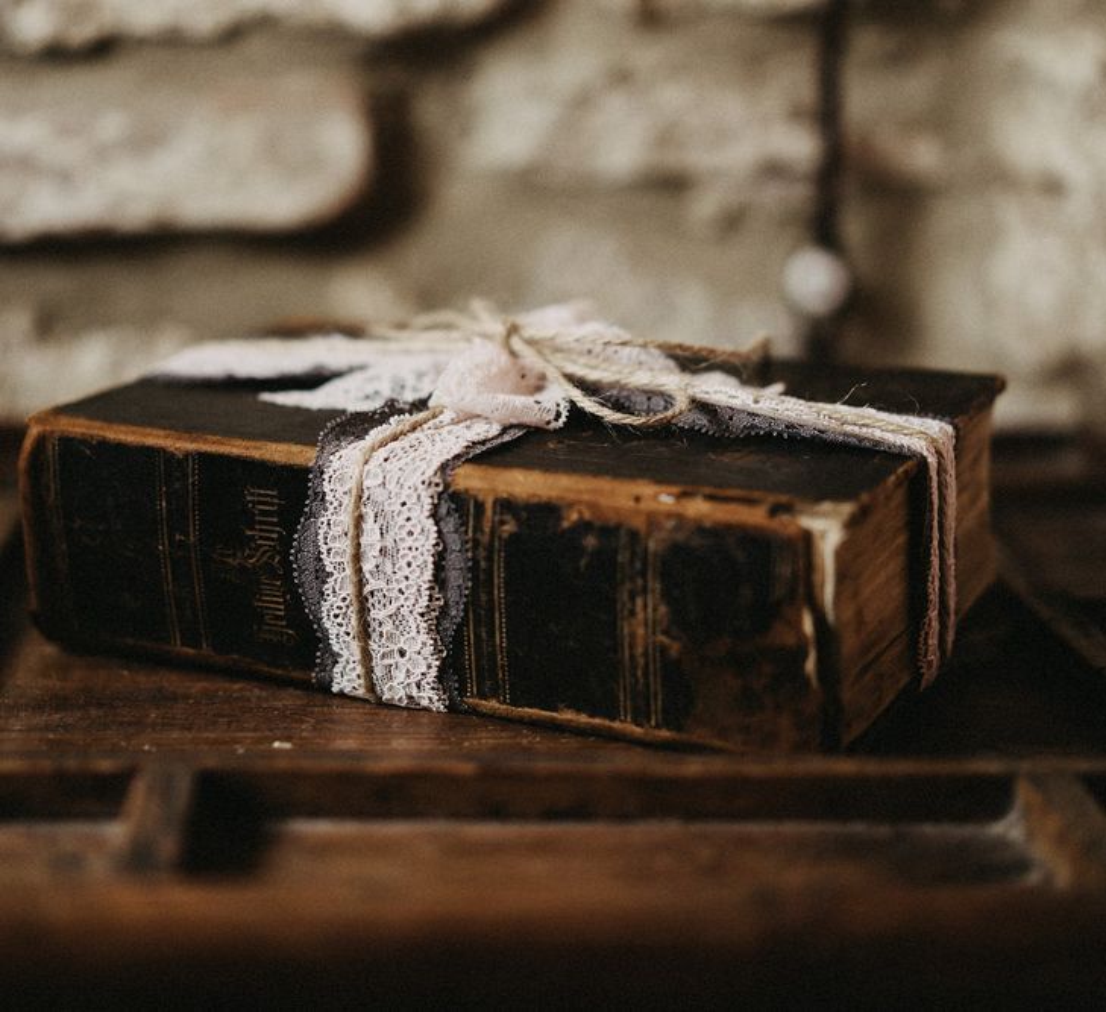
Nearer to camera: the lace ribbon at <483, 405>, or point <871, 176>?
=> That's the lace ribbon at <483, 405>.
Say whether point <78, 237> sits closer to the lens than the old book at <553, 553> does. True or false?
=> False.
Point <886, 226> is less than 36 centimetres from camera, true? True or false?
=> False.
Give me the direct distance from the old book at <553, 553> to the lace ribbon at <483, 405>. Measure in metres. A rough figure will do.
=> 0.05 metres or so.
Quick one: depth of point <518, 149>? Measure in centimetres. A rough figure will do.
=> Maybe 69 centimetres.
